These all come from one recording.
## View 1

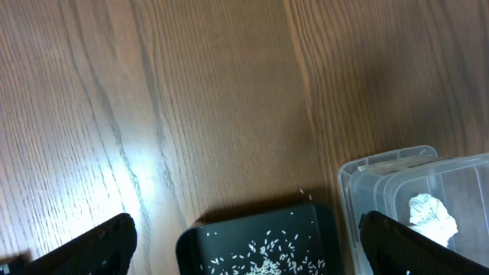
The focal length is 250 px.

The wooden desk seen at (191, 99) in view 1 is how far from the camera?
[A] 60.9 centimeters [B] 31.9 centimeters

[B]

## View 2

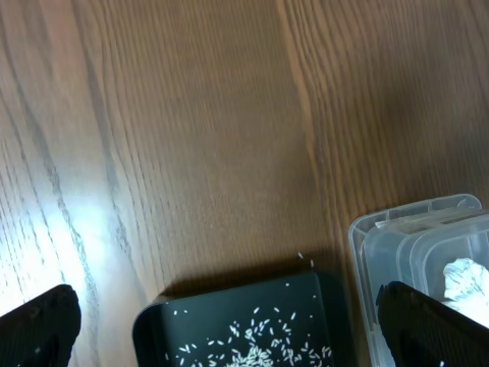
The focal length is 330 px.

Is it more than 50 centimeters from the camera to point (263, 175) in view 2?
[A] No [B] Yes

[A]

